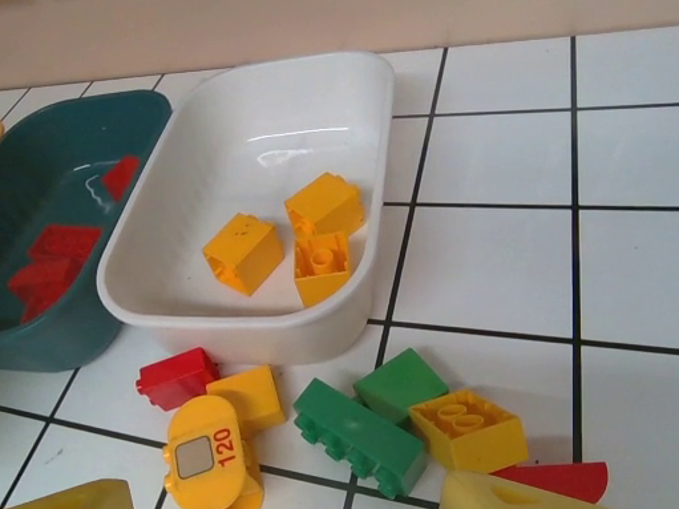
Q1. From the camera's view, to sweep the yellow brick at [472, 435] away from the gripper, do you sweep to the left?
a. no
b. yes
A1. a. no

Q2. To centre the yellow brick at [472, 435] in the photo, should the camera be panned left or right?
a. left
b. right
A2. b. right

